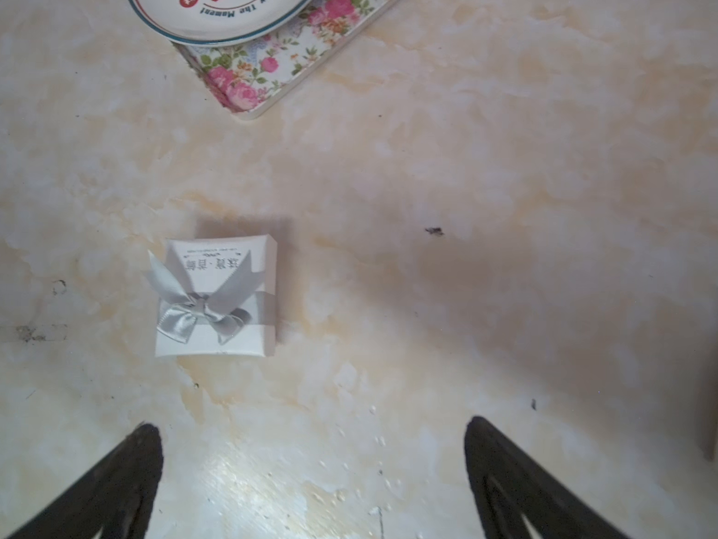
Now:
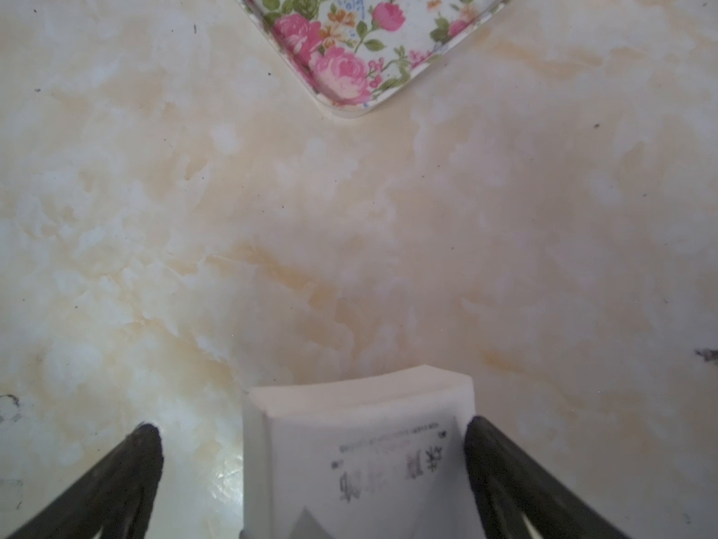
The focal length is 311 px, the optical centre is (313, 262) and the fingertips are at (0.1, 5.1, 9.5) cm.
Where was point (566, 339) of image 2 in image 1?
[358, 228]
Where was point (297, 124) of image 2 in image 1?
[220, 125]
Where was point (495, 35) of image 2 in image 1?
[328, 71]
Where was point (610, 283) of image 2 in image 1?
[383, 198]
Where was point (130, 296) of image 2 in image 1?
[127, 223]
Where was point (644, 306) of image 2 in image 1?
[400, 208]
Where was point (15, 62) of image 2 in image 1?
[65, 101]
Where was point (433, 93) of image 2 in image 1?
[294, 104]
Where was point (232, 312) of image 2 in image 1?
[182, 227]
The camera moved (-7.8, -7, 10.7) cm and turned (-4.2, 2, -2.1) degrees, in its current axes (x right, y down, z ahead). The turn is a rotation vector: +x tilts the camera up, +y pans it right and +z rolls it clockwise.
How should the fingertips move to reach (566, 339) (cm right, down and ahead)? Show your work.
Same point in image 1: (358, 228)
Lens distortion: small
With the camera's turn undone = (358, 228) rotated by (4.2, -2, 2.1) degrees = (349, 206)
Shift in x = 349 − 566 = -217 px
Pixels from centre = 349 − 313 = 36 px
Depth = (focal length × move right − pixels from centre × move ahead) / shift = (311 × (-7.8) − 36 × 10.7) / (-217) = (-2425.8 − 385.2) / (-217) = -2811 / (-217) = 13.0 cm
Right of the camera ≈ 10.6 cm
Down from the camera ≈ 3.0 cm
From the fingertips = (right, down, depth) − fingertips = (10.6, 3.0, 13.0) − (0.1, 5.1, 9.5) = (10.5, -2.1, 3.5) cm
Between the fingers? no
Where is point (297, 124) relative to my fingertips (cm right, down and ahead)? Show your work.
Same point in image 1: (220, 125)
Lens distortion: small
With the camera's turn undone = (220, 125) rotated by (4.2, -2, 2.1) degrees = (210, 91)
Shift in x = 210 − 297 = -87 px
Pixels from centre = 210 − 313 = -103 px
Depth = (focal length × move right − pixels from centre × move ahead) / shift = (311 × (-7.8) − (-103) × 10.7) / (-87) = (-2425.8 − (-1102.1)) / (-87) = -1323.7 / (-87) = 15.2 cm
Right of the camera ≈ -0.7 cm
Down from the camera ≈ -6.3 cm
From the fingertips = (right, down, depth) − fingertips = (-0.7, -6.3, 15.2) − (0.1, 5.1, 9.5) = (-0.8, -11.4, 5.7) cm
Between the fingers? no
